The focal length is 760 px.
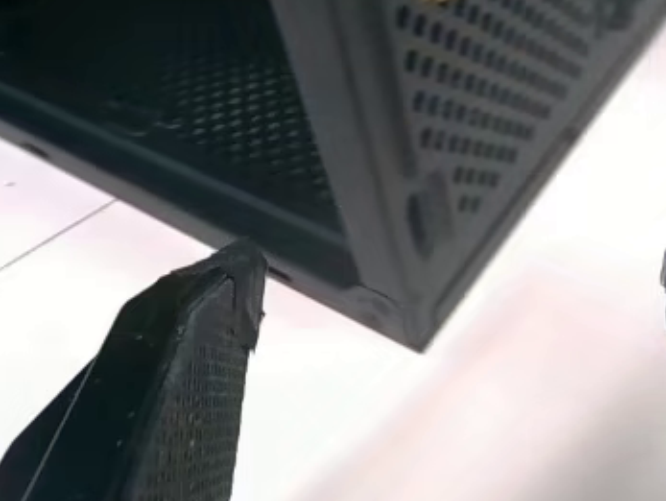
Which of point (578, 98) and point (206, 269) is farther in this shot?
point (578, 98)

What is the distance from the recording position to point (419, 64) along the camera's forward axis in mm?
153

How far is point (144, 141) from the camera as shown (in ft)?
0.919

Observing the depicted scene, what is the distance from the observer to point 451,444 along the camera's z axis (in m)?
0.186

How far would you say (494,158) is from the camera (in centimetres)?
19.8

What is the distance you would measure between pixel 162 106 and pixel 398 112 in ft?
0.538

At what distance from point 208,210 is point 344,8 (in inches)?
4.96

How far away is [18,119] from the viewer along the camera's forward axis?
0.308 m

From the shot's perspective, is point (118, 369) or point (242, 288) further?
point (242, 288)

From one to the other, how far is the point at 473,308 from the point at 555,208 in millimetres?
46

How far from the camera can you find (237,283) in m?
0.095

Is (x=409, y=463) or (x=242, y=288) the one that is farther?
(x=409, y=463)

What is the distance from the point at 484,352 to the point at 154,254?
0.384 ft

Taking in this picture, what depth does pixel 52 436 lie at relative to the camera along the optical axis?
6.8 centimetres

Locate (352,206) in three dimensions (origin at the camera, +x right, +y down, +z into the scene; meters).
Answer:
(0.005, -0.010, 0.172)

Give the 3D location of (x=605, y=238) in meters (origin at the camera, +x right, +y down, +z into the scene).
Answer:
(0.081, -0.003, 0.220)

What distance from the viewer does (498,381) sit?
0.640 ft

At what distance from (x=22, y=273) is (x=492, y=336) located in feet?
0.529

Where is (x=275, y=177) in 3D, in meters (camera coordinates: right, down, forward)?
(-0.018, -0.024, 0.248)

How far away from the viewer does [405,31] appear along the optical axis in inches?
5.74

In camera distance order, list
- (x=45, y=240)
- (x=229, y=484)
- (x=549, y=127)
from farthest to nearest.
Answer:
(x=45, y=240) → (x=549, y=127) → (x=229, y=484)

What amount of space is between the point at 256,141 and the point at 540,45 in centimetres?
10.7

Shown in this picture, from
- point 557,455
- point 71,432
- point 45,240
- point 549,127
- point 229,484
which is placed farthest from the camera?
point 45,240
